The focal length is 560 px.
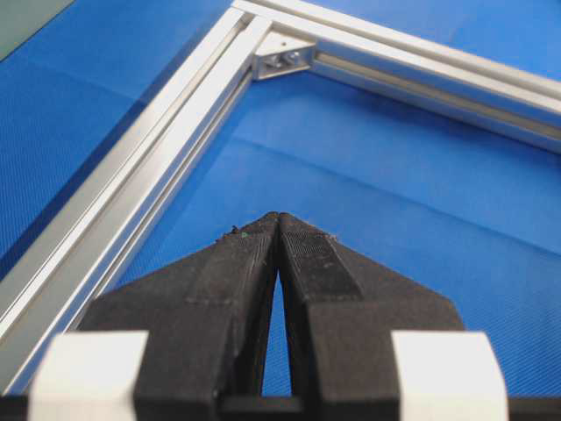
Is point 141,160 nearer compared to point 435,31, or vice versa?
point 141,160

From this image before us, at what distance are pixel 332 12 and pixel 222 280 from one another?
30.5 centimetres

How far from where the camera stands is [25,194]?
276 millimetres

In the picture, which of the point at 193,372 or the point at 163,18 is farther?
the point at 163,18

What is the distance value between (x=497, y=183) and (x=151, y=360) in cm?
29.1

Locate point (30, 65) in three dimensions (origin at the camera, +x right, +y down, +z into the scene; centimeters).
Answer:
(-14.5, -8.6, 33.7)

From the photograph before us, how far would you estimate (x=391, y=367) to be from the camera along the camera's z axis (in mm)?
63

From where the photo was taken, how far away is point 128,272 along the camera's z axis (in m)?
0.255

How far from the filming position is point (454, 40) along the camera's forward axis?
1.324 ft

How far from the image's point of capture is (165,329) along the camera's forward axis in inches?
2.69

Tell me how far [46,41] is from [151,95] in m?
0.084

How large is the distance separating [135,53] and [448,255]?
0.743 ft

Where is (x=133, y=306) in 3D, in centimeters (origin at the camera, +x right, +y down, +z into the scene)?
(-1.8, 1.3, 7.3)

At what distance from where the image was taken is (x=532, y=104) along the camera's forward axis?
0.318m

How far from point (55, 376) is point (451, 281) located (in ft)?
0.776

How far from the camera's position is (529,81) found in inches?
12.89

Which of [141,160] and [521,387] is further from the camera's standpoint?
[141,160]

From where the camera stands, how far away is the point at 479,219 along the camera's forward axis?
29.7 centimetres

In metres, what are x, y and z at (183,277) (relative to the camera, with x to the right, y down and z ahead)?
(-0.013, 0.011, 0.087)

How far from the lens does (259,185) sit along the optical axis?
11.62 inches

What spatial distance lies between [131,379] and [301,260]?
4.4cm

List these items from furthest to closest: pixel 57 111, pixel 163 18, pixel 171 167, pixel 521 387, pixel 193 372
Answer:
pixel 163 18 > pixel 57 111 > pixel 171 167 > pixel 521 387 > pixel 193 372

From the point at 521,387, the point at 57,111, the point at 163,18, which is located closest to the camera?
the point at 521,387
